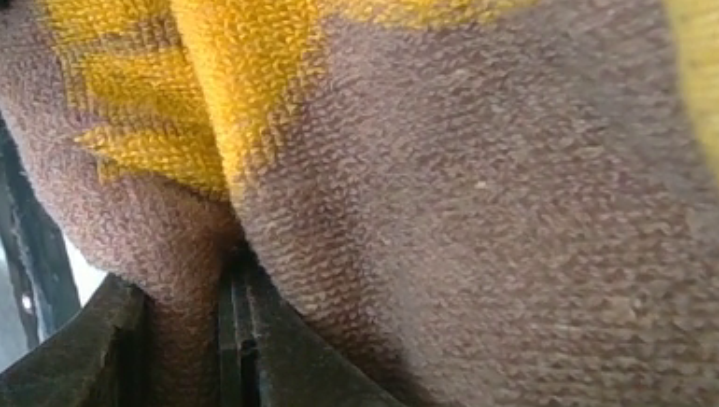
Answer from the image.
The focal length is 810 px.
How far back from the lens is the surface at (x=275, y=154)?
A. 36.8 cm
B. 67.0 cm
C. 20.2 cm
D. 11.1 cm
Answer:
D
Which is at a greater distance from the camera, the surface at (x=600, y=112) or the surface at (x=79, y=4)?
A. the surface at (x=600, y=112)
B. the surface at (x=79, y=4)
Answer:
B
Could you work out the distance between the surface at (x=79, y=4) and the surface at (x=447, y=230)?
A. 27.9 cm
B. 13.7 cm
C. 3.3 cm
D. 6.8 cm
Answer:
D
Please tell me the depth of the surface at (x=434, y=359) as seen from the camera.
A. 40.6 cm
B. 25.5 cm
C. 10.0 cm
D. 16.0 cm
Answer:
C
